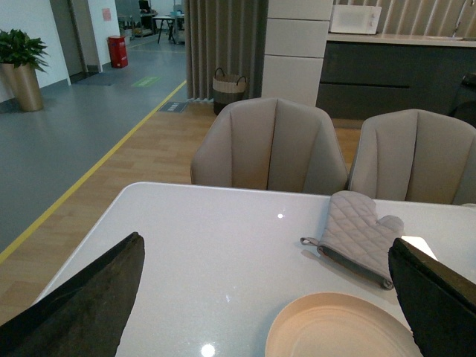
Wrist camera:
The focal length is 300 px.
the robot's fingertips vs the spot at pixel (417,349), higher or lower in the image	higher
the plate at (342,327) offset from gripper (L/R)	14.8 cm to the right
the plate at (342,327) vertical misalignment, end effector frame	33.9 cm down
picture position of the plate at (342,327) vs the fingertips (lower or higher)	lower
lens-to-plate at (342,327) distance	44.0 cm
